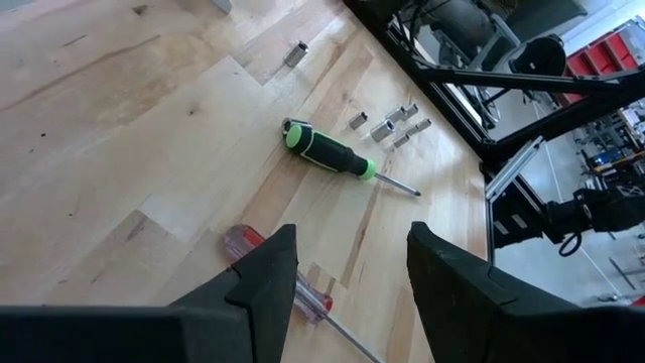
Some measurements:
Given the shiny metal cylinder at (x=298, y=50) and the red-handled screwdriver at (x=243, y=238), the closer one to the gripper is the red-handled screwdriver.
